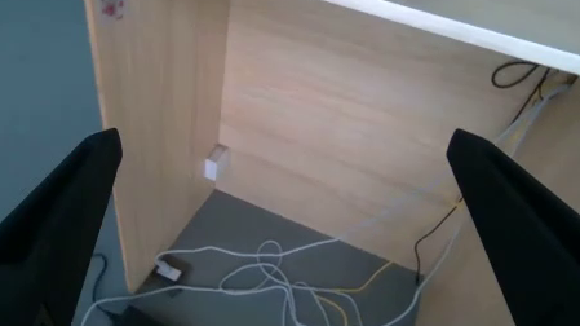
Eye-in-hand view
Input: What's the camera-distance offset of the point at [456, 45] beyond the point at [132, 27]? No need to be exact.
Output: The point at [456, 45] is 29 cm farther back.
Input: Please report the distance between the lens and the point at [220, 285]. No need to be exact.
Output: 128 cm from the camera.
Input: Need to know the nearer one: the point at [528, 219] or the point at [273, 53].
Output: The point at [528, 219] is in front.
Input: Please report the distance between the lens and the point at [311, 97]. No need to be exact.
Output: Approximately 115 cm.
Input: Please report the distance between the lens and the point at [119, 43]. No need to be exact.
Output: Depth: 65 cm.
Input: how far is the point at [273, 53] from the point at [311, 97] in real life
No need to be exact.
Output: Approximately 16 cm.
